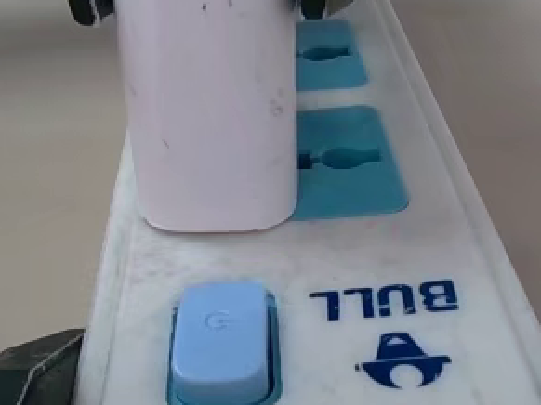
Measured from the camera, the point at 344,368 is 8 centimeters away.
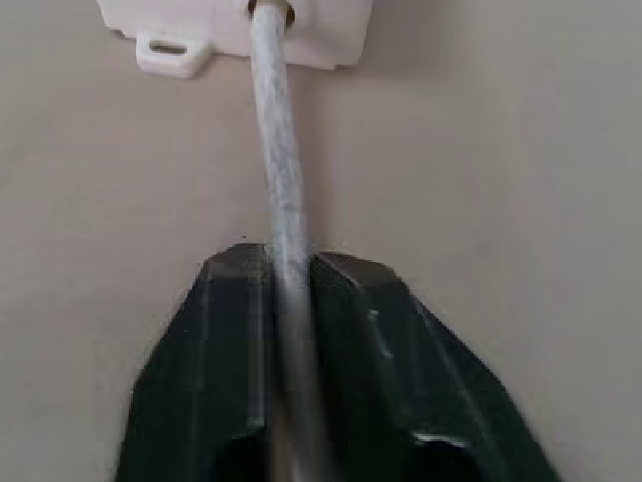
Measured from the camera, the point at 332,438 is 8 centimeters away.
